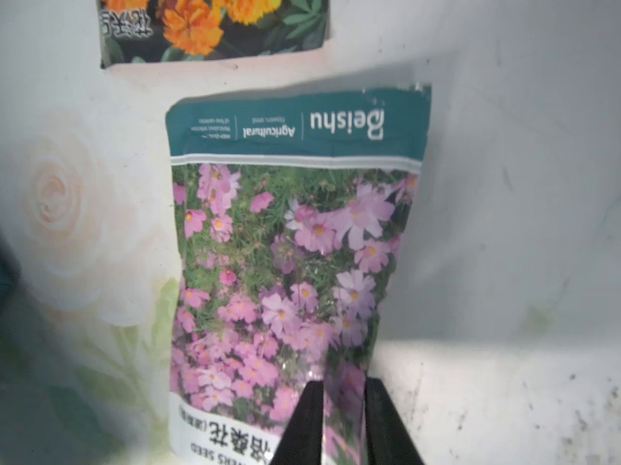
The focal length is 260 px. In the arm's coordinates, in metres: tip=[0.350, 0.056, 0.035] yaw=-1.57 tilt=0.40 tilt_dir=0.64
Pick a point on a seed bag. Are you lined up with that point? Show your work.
Seed bag: at (296, 173)
Going straight down, the gripper lands at: (342, 380)
Gap right in the picture ≈ -0.019 m
Gap up in the picture ≈ 0.072 m
Picture right, in the arm's axes = (cos(yaw), sin(yaw)) = (cos(-1.57), sin(-1.57)) = (0.001, -1.000)
Picture up, in the arm's axes = (-sin(yaw), cos(yaw)) = (1.000, 0.001)
Move = gap right · picture right + gap up · picture up = -0.019 · (0.001, -1.000) + 0.072 · (1.000, 0.001) = (0.072, 0.019) m
Target = tip + move = (0.350, 0.056) + (0.072, 0.019) = (0.422, 0.075) m
Distance to move = √(0.072² + 0.019²) = 0.074 m
Lined up (within 0.02 m)? 0.074 ≥ 0.02, so no
